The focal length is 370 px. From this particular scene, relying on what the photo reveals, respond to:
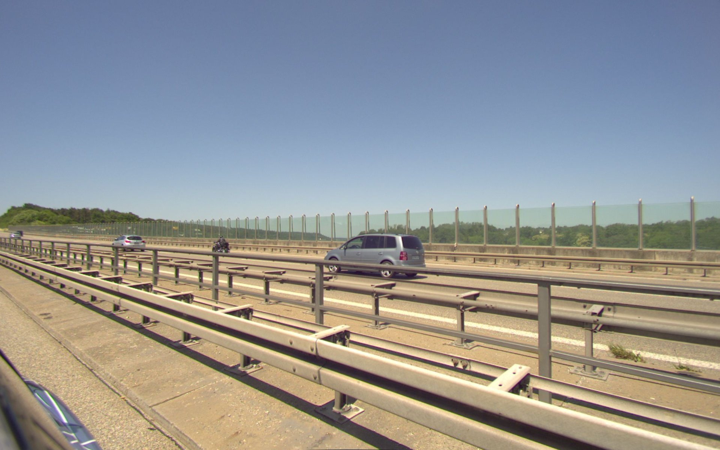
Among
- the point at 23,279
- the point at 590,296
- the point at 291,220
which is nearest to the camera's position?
the point at 590,296

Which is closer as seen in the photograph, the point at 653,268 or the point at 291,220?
the point at 653,268

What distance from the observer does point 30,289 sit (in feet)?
30.1

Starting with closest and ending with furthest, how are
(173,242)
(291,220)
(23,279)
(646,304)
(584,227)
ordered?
1. (646,304)
2. (23,279)
3. (584,227)
4. (291,220)
5. (173,242)

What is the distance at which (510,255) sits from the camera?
21528mm

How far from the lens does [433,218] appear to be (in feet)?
87.0

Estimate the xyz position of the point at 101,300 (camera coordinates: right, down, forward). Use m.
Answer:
(-5.03, 1.48, 7.43)

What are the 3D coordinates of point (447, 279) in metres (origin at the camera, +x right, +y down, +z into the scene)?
(2.96, 1.71, 11.85)

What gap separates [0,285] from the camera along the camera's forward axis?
33.6ft

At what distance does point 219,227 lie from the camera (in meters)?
46.7

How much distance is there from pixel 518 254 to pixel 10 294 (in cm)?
2257

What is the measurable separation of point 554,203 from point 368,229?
13940 mm

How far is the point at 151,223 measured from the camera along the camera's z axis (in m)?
61.2

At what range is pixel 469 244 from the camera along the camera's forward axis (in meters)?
11.5

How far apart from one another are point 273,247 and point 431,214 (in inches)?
679

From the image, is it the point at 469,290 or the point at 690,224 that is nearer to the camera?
the point at 469,290

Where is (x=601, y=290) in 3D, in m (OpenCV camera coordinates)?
(7.67, 2.01, 11.64)

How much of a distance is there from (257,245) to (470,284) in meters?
31.6

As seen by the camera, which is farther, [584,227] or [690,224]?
[584,227]

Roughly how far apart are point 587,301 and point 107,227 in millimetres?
88716

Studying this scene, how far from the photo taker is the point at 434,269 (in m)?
12.1

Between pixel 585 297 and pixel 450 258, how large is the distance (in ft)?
12.2

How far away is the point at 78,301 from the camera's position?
7.45 m
